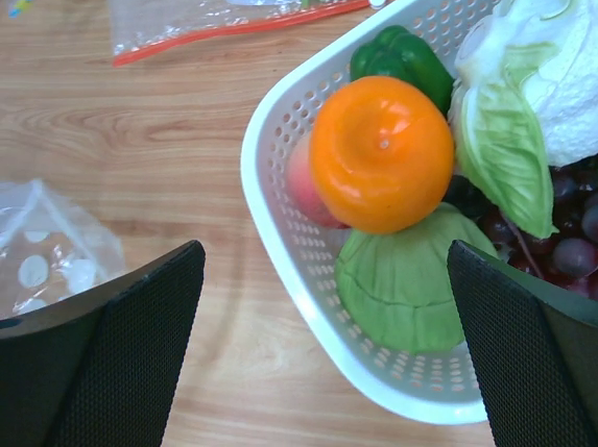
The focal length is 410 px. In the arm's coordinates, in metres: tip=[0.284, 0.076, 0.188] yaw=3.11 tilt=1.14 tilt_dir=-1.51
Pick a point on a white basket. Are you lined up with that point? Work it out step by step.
White basket: at (430, 389)
Spot straight below the gripper: (358, 271)
Offset right in the image ≈ 0.037 m
Offset up in the image ≈ -0.064 m
Image right, in the arm's axes = (cos(yaw), sin(yaw)) = (cos(3.11), sin(3.11)) = (-1.000, 0.032)
Image up, in the arm's axes = (-sin(yaw), cos(yaw)) = (-0.032, -1.000)
Move = offset right × image right + offset up × image up = 0.037 × (-1.000, 0.032) + (-0.064) × (-0.032, -1.000) = (-0.035, 0.065) m
New position = tip + move = (0.284, 0.076) + (-0.035, 0.065) = (0.249, 0.141) m
Length of the move = √((-0.035)² + 0.065²) = 0.074 m
Lined up (within 0.02 m)? 0.074 ≥ 0.02, so no
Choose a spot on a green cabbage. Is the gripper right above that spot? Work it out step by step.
Green cabbage: at (392, 279)
Spot straight below the gripper: (358, 271)
Offset right in the image ≈ 0.020 m
Offset up in the image ≈ -0.006 m
Image right, in the arm's axes = (cos(yaw), sin(yaw)) = (cos(3.11), sin(3.11)) = (-1.000, 0.032)
Image up, in the arm's axes = (-sin(yaw), cos(yaw)) = (-0.032, -1.000)
Move = offset right × image right + offset up × image up = 0.020 × (-1.000, 0.032) + (-0.006) × (-0.032, -1.000) = (-0.020, 0.007) m
New position = tip + move = (0.284, 0.076) + (-0.020, 0.007) = (0.264, 0.083) m
Length of the move = √((-0.020)² + 0.007²) = 0.021 m
Lined up (within 0.02 m)? 0.021 ≥ 0.02, so no
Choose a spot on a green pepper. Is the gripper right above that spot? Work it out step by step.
Green pepper: at (400, 55)
Spot straight below the gripper: (358, 271)
Offset right in the image ≈ 0.030 m
Offset up in the image ≈ 0.129 m
Image right, in the arm's axes = (cos(yaw), sin(yaw)) = (cos(3.11), sin(3.11)) = (-1.000, 0.032)
Image up, in the arm's axes = (-sin(yaw), cos(yaw)) = (-0.032, -1.000)
Move = offset right × image right + offset up × image up = 0.030 × (-1.000, 0.032) + 0.129 × (-0.032, -1.000) = (-0.034, -0.128) m
New position = tip + move = (0.284, 0.076) + (-0.034, -0.128) = (0.250, -0.052) m
Length of the move = √((-0.034)² + (-0.128)²) = 0.132 m
Lined up (within 0.02 m)? 0.132 ≥ 0.02, so no
